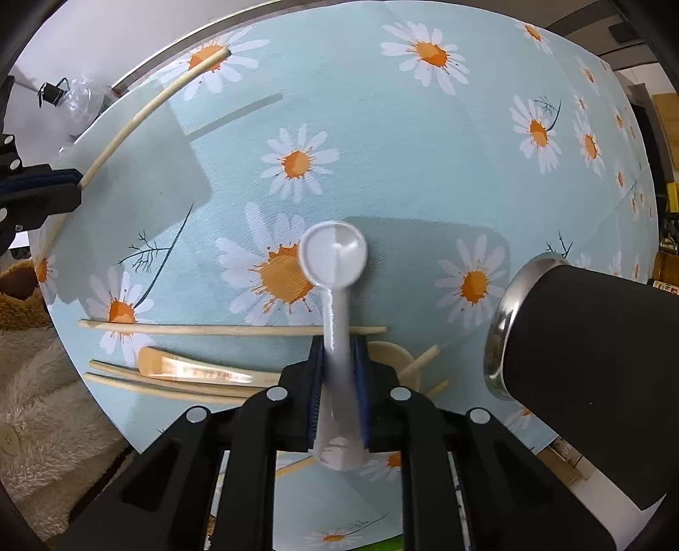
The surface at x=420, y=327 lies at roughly 14 cm from the camera.
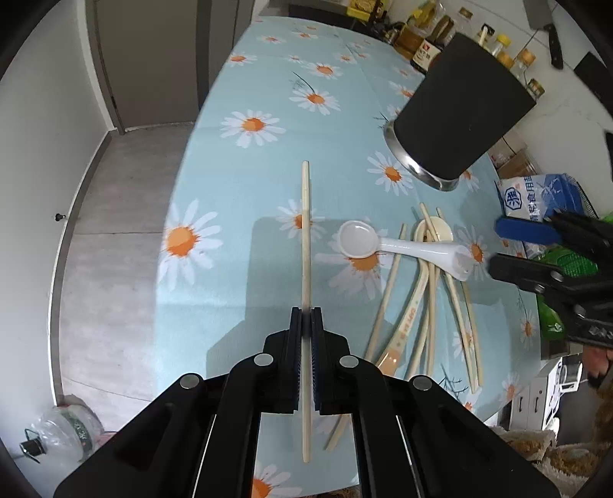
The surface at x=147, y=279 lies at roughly 90 cm from the camera.
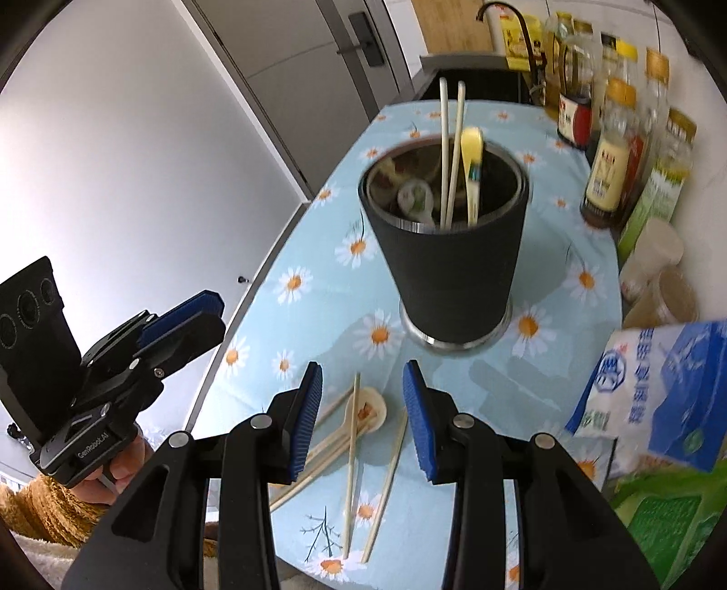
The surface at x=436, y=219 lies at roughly 22 cm from the camera.
